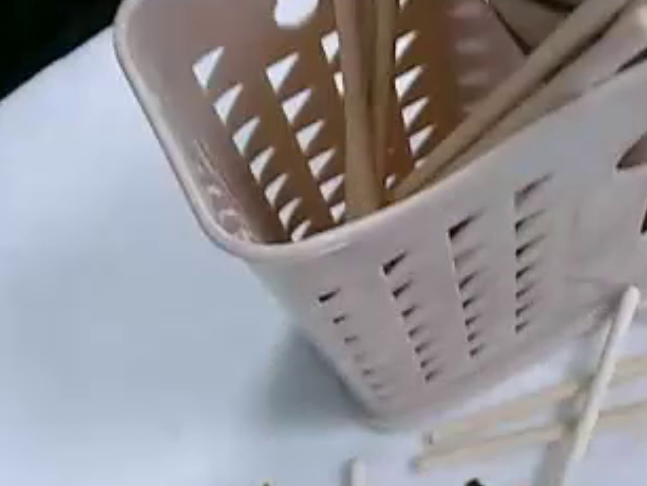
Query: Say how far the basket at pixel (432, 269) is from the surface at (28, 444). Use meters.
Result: 0.198 m
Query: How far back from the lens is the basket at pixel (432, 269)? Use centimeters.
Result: 22.0 cm
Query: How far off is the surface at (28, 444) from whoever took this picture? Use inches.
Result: 13.7 in
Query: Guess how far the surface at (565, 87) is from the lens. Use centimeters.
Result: 17.8 cm
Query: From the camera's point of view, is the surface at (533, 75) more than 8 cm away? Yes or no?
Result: yes
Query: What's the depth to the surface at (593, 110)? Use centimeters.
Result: 18.7 cm
